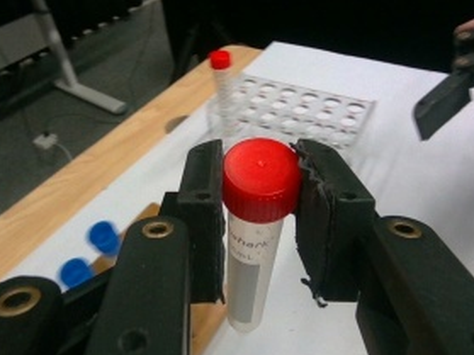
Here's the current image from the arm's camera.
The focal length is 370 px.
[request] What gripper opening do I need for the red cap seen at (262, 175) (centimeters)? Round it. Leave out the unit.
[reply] 2
